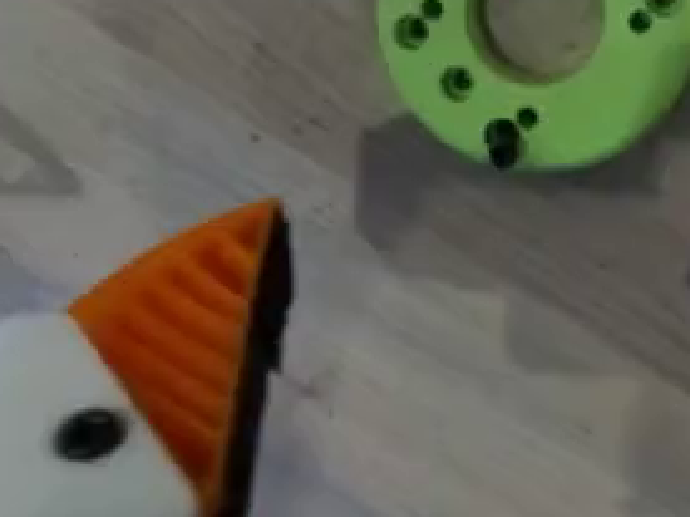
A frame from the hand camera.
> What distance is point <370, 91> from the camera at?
Its depth is about 0.285 metres.
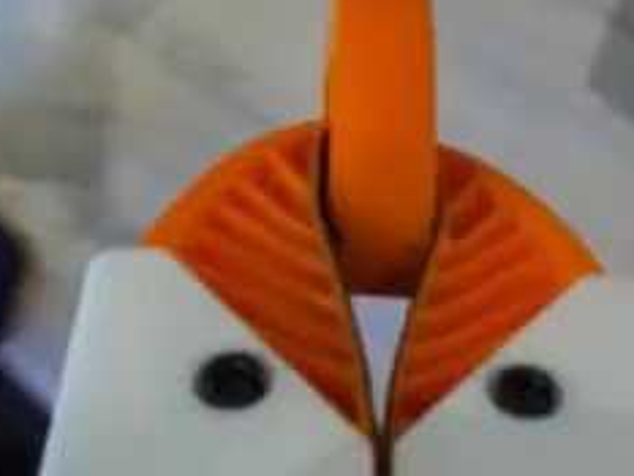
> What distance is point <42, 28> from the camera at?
Its depth is about 0.514 metres.
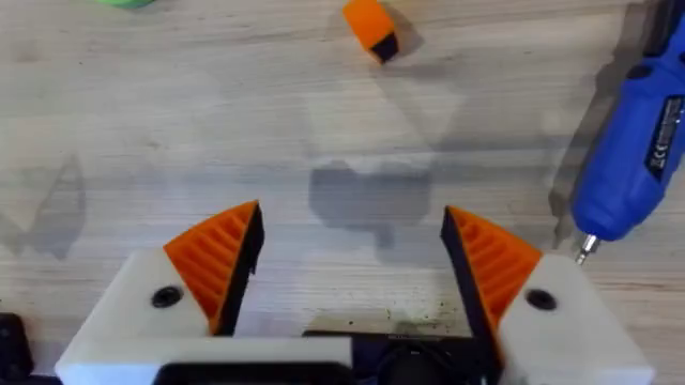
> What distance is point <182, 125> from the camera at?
Its depth is about 0.331 metres.
